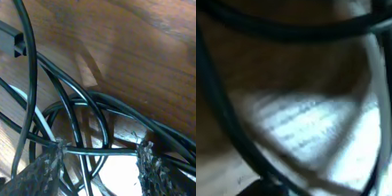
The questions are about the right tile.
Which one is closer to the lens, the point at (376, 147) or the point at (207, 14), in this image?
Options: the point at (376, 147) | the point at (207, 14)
the point at (207, 14)
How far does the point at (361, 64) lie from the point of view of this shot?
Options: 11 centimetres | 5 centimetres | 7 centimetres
11 centimetres
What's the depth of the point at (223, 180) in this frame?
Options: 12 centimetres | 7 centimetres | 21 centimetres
12 centimetres
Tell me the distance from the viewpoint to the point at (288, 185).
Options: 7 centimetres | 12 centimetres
12 centimetres
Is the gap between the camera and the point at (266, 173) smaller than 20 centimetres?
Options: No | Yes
Yes
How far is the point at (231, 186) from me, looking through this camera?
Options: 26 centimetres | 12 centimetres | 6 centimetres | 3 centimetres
12 centimetres
